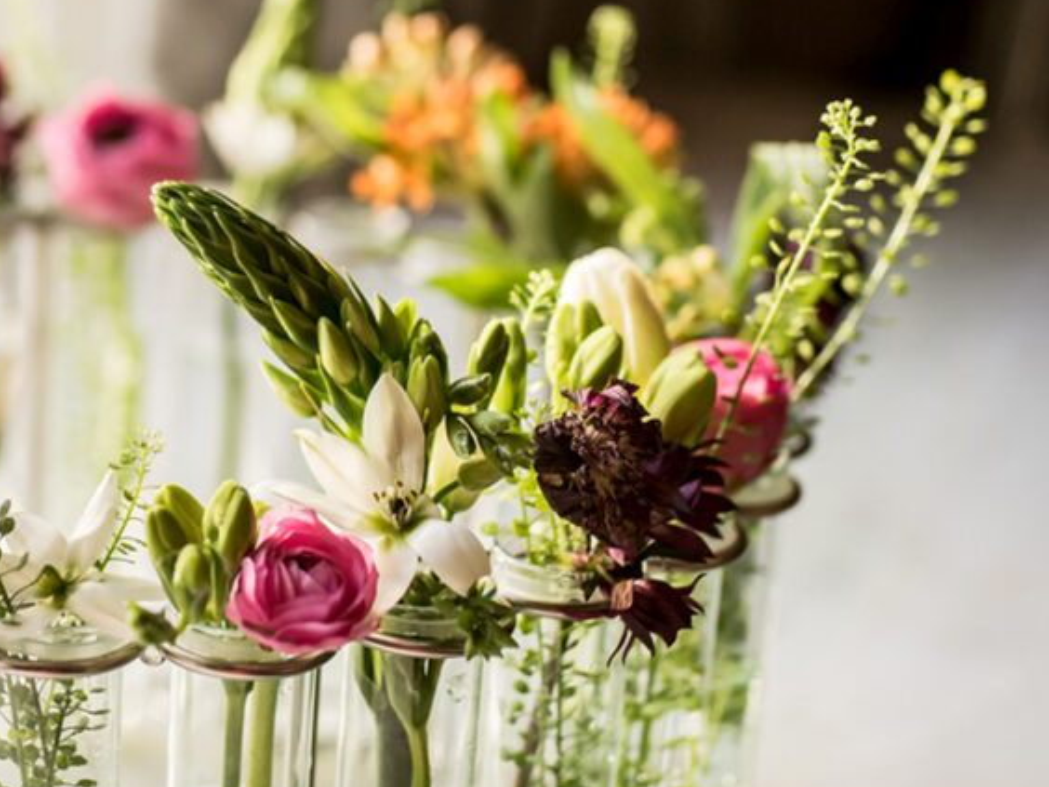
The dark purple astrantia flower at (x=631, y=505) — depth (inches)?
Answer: 29 in, roughly.
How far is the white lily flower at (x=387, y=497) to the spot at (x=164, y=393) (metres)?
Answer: Best guess: 0.35 m.
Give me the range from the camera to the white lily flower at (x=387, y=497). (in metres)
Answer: 0.74 m or so.
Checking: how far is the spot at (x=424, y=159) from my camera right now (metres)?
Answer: That's 1.05 m.
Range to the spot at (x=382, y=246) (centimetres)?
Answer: Maybe 106 cm.
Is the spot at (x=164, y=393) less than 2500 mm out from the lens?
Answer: yes
